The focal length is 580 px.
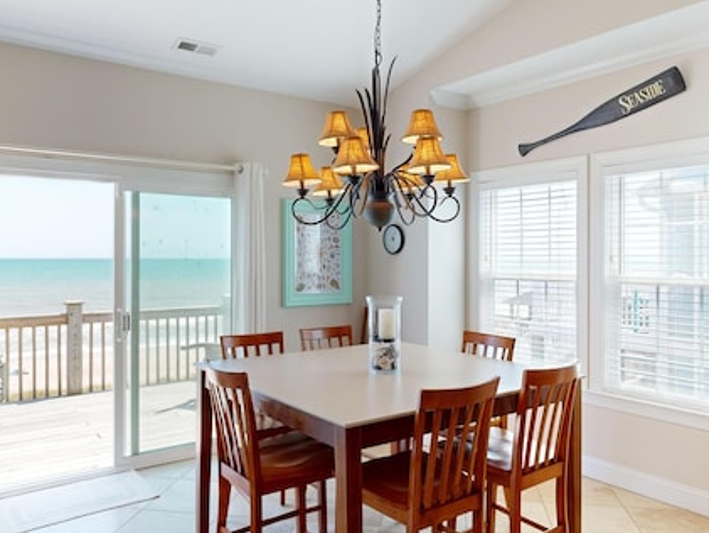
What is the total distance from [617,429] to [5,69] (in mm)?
4400

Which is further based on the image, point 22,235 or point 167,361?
point 22,235

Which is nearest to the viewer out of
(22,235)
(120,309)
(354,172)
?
(354,172)

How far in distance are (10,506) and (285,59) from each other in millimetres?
3383

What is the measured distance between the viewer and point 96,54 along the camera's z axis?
3896 millimetres

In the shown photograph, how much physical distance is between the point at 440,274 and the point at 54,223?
4.85 meters

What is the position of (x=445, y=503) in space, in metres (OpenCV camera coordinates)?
(0.34, 0.88, 2.11)

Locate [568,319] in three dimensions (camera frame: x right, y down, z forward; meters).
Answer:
(1.51, 0.38, 4.04)

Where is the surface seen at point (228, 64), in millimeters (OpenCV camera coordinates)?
(-891, -1426, 4261)

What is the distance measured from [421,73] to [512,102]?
747mm

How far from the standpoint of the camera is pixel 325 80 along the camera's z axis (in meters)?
4.63

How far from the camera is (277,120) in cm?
469

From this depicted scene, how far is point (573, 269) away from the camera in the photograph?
399cm

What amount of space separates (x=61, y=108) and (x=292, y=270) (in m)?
1.92

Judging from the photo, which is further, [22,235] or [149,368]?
[22,235]

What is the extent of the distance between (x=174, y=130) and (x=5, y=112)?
3.31ft

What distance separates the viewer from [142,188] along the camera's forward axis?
414 cm

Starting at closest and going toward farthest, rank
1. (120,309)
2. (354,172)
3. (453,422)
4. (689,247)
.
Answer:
(453,422) → (354,172) → (689,247) → (120,309)

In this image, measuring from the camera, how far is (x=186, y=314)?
173 inches

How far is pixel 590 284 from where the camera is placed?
3834mm

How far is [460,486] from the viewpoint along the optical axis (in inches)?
85.9

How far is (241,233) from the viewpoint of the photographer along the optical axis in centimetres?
445

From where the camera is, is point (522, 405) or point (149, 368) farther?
point (149, 368)
